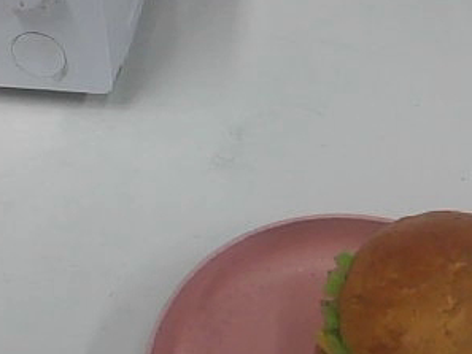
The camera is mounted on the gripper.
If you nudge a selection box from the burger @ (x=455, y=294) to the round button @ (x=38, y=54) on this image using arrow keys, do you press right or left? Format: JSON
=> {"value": "left"}
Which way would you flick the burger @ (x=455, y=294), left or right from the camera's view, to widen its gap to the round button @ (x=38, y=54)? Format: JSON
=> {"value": "right"}
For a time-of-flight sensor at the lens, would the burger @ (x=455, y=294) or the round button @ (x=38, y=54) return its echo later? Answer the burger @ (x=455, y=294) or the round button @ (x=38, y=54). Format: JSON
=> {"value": "the round button"}
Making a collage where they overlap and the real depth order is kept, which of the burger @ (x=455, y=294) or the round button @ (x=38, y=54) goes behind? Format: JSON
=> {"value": "the round button"}
